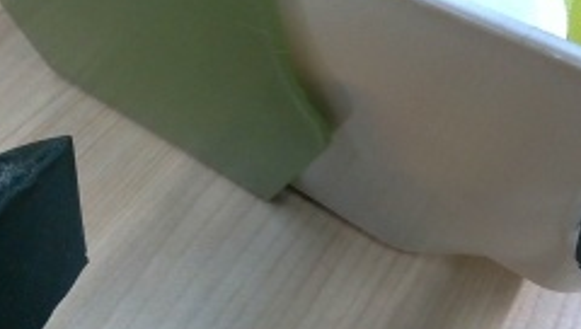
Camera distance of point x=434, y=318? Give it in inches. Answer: around 6.3 inches
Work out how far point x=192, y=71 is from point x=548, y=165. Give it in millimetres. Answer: around 86 millimetres
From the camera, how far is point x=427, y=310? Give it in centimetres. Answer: around 16.2 centimetres
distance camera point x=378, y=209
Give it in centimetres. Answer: around 15.0 centimetres
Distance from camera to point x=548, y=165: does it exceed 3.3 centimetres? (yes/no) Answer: yes
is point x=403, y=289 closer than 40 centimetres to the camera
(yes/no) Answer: yes
